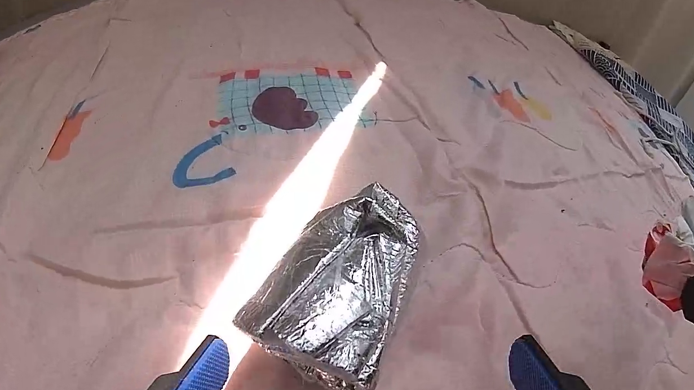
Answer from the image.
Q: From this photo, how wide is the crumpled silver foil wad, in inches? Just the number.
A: 1.8
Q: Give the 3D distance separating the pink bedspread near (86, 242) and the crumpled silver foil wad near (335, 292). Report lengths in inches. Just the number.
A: 5.8
